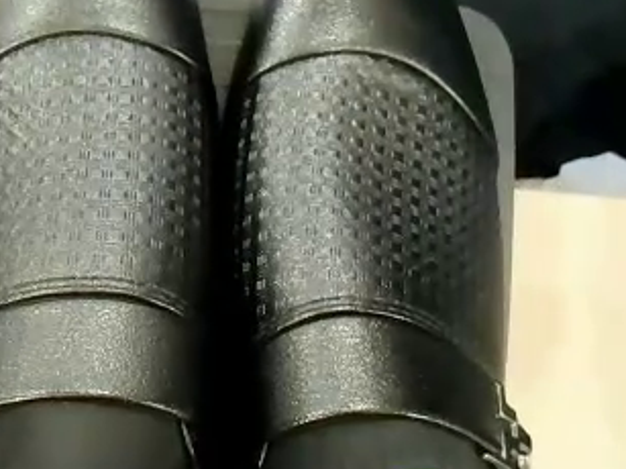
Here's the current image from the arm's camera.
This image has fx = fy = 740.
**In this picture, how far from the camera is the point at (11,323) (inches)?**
I'd estimate 4.7 inches.

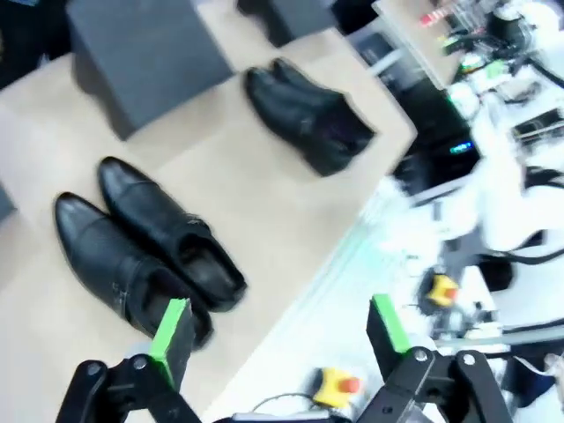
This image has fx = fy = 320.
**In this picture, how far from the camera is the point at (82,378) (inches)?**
I'd estimate 3.3 inches.

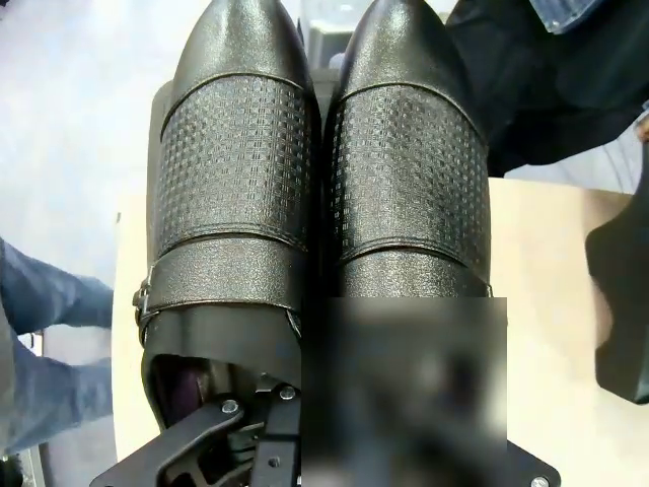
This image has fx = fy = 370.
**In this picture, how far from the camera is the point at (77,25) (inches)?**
I'd estimate 52.7 inches.

